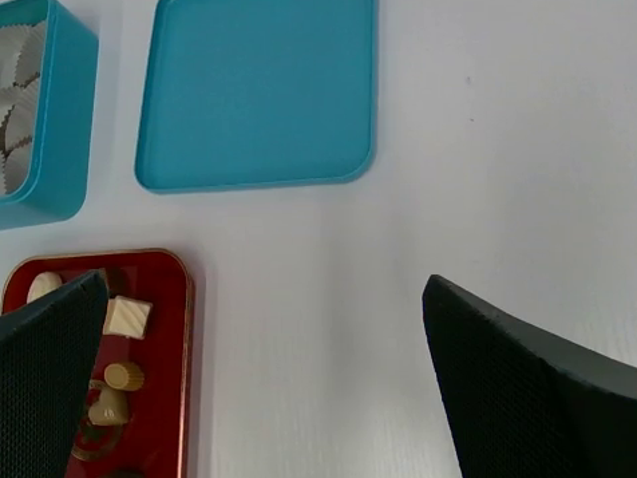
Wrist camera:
**Question:** State the lateral offset of the chocolate with respect to the gripper tips. Report lengths in millimetres.
**Answer:** left 98 mm

**Question:** What lateral offset separates the box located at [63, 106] from the gripper's fingertips, in millimetres?
**Answer:** left 163 mm

**Question:** What's the sideways correction so the jaws line up with the lid, in millimetres?
**Answer:** left 8 mm

**Question:** Tell me how much farther the gripper must advance to line up with the chocolate. Report lengths in millimetres.
**Answer:** 101 mm

